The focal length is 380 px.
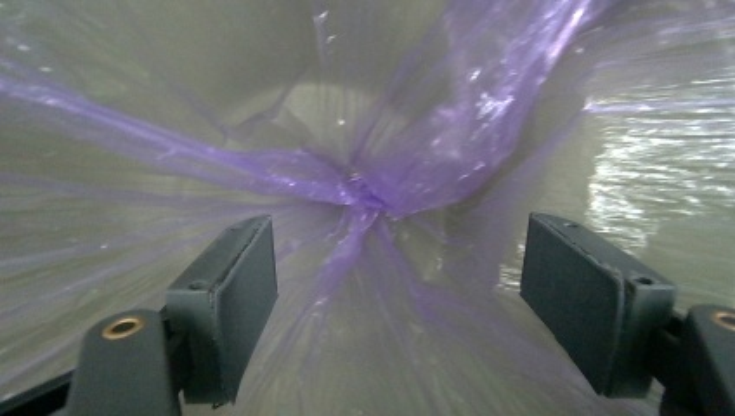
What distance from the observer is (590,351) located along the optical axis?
0.241ft

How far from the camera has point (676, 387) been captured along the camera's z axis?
6.2cm

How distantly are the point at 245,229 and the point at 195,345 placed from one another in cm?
3.1

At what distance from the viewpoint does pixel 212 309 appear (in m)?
0.065

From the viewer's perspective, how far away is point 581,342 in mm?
76

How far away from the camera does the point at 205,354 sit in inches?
2.63

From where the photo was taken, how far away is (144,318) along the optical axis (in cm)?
6.3

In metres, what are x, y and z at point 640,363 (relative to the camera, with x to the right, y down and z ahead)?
(0.049, 0.028, 0.067)

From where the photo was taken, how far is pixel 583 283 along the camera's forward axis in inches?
2.97

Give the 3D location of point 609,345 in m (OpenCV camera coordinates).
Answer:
(0.044, 0.025, 0.068)

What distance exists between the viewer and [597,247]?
78 mm

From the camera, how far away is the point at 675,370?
0.062 m

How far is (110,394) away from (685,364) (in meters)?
0.085

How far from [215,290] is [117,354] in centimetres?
1.7

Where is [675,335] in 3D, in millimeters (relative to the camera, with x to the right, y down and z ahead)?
(53, 22, 64)

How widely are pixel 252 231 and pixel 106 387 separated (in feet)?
0.148

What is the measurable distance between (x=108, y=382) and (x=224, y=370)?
0.021 m
